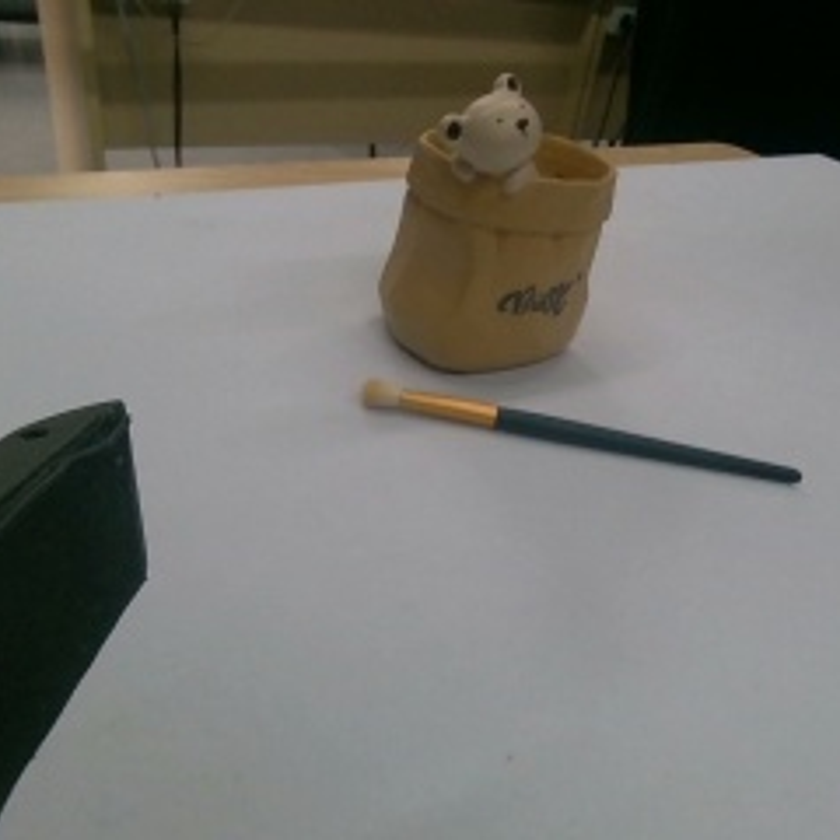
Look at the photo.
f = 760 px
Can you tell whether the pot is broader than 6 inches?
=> no
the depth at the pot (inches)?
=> 10.6 inches
